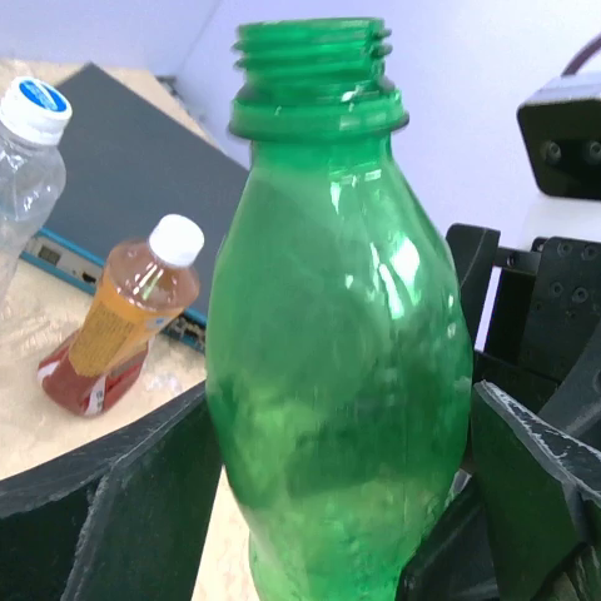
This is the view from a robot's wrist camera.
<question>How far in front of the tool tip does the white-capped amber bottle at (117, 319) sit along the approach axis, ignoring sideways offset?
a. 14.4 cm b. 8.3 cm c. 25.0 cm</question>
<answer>a. 14.4 cm</answer>
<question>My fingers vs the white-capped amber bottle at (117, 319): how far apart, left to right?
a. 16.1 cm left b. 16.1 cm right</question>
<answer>a. 16.1 cm left</answer>
